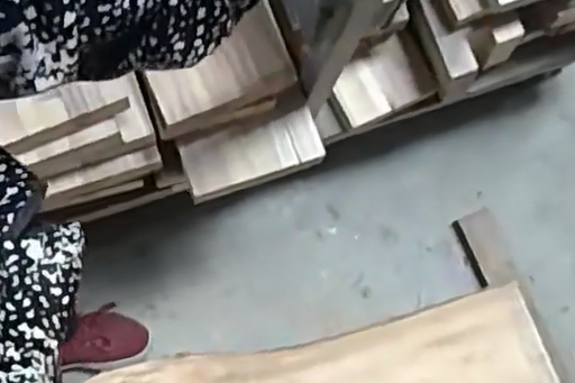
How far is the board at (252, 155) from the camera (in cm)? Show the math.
Edges: (185, 175), (318, 130)
Physical size ≈ 16.3 cm
Size in pixels = sqrt((318 - 185)^2 + (175 - 130)^2) = 140 px
Focal length ≈ 710 px
Depth = focal length * physical size / size in pixels = 710 * 16.3 / 140 = 82.7 cm
